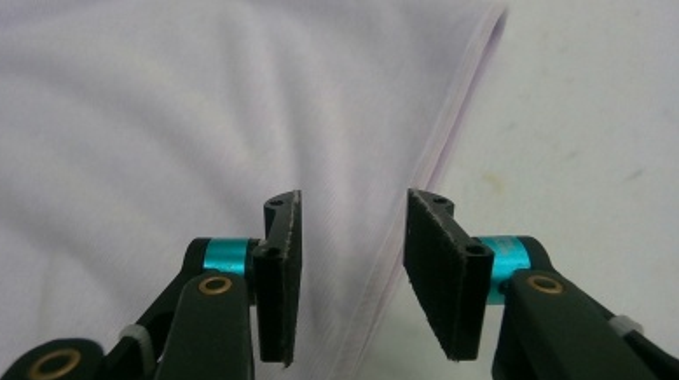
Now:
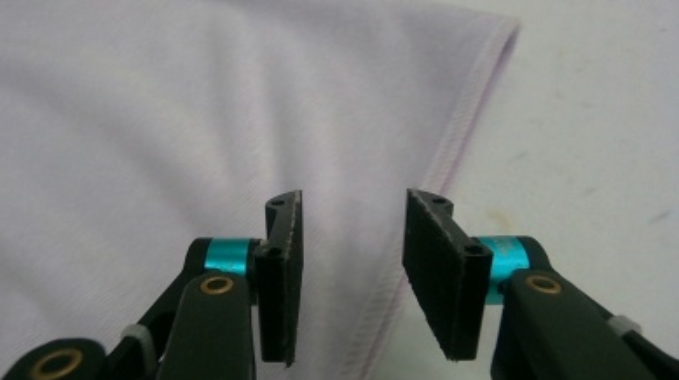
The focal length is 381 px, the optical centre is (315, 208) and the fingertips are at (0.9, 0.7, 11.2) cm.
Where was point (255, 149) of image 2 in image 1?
[270, 125]
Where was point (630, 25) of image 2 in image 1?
[609, 8]
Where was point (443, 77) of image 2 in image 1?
[439, 57]
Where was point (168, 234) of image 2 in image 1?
[194, 202]
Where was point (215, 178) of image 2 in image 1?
[235, 151]
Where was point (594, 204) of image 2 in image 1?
[576, 166]
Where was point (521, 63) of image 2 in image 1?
[509, 44]
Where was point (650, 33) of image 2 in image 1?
[627, 16]
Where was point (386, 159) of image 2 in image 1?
[389, 132]
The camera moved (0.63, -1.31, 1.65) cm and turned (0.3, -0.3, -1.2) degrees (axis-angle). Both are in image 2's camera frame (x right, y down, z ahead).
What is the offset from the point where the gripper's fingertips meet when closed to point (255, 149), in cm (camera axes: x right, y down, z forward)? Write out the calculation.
Match in image 1: (270, 125)
Lens distortion: small
Without the rotation = (270, 125) rotated by (-0.3, 0.3, 1.2) degrees = (274, 126)
Parallax in y = 126 - 149 = -23 px
Pixels from centre = 126 - 208 = -82 px
Depth = (focal length * move down - pixels from centre * move ahead) / parallax = (381 * (-1.31) - (-82) * 1.65) / (-23) = (-499.11 - (-135.3)) / (-23) = -363.81 / (-23) = 15.8 cm
Right of the camera = (x - centre x) * depth / focal length = (255 - 315) * 15.8 / 381 = -2.5 cm
Down from the camera = (y - centre y) * depth / focal length = (149 - 208) * 15.8 / 381 = -2.4 cm
Offset = (right, down, depth) - fingertips = (-2.5, -2.4, 15.8) - (0.9, 0.7, 11.2) = (-3.4, -3.1, 4.6) cm
Between the fingers? no
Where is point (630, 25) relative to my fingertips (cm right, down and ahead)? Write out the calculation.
Match in image 1: (609, 8)
Lens distortion: small
Without the rotation = (609, 8) rotated by (-0.3, 0.3, 1.2) degrees = (616, 16)
Parallax in x = 616 - 630 = -14 px
Pixels from centre = 616 - 315 = 301 px
Depth = (focal length * move right - pixels from centre * move ahead) / parallax = (381 * 0.63 - 301 * 1.65) / (-14) = (240.03 - 496.65) / (-14) = -256.62 / (-14) = 18.3 cm
Right of the camera: about 15.3 cm
Down from the camera: about -9.0 cm
Offset = (right, down, depth) - fingertips = (15.3, -9.0, 18.3) - (0.9, 0.7, 11.2) = (14.4, -9.7, 7.1) cm
Between the fingers? no
